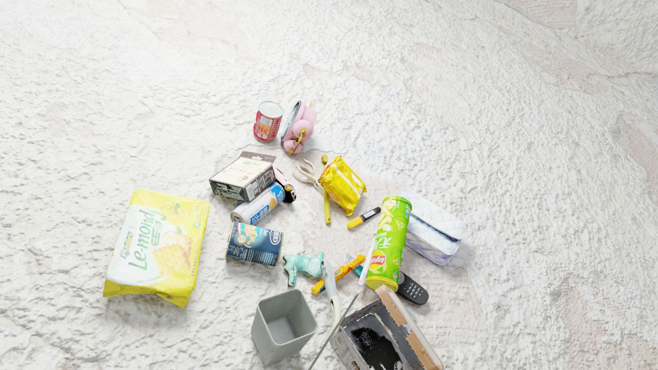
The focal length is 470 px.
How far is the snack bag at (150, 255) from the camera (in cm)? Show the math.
Edges: (164, 193), (145, 293)
Physical size across the line of sight ~ 20.2 cm
Size in pixels = sqrt((164 - 145)**2 + (293 - 193)**2) = 102 px
Depth = focal length * physical size / size in pixels = 470 * 20.2 / 102 = 93.1 cm
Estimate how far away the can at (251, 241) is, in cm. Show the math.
Edges: (229, 238), (281, 250)
Physical size across the line of sight ~ 11.1 cm
Size in pixels = sqrt((281 - 229)**2 + (250 - 238)**2) = 53 px
Depth = focal length * physical size / size in pixels = 470 * 11.1 / 53 = 98.4 cm
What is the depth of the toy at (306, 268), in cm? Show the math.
Edges: (283, 268), (322, 268)
Physical size across the line of sight ~ 8.3 cm
Size in pixels = 322 - 283 = 39 px
Depth = focal length * physical size / size in pixels = 470 * 8.3 / 39 = 100.0 cm
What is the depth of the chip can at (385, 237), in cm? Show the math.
Edges: (396, 195), (380, 286)
Physical size across the line of sight ~ 20.6 cm
Size in pixels = sqrt((396 - 380)**2 + (286 - 195)**2) = 92 px
Depth = focal length * physical size / size in pixels = 470 * 20.6 / 92 = 105.2 cm
